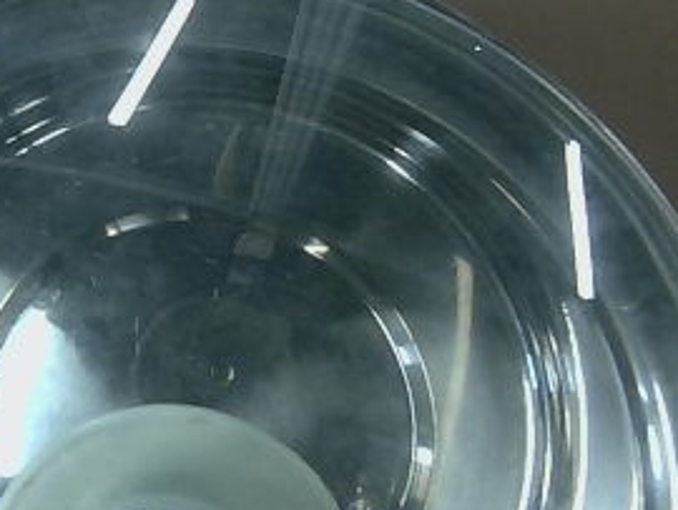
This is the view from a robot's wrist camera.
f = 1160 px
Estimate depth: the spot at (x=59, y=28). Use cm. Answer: ~24.0 cm
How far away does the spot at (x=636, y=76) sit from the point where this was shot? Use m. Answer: ~0.371 m
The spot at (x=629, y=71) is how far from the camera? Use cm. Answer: ~37.1 cm
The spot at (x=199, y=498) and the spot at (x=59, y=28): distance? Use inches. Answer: ~4.2 in
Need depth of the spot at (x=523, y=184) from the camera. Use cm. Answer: ~25.3 cm
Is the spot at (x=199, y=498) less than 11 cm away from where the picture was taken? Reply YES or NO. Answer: NO
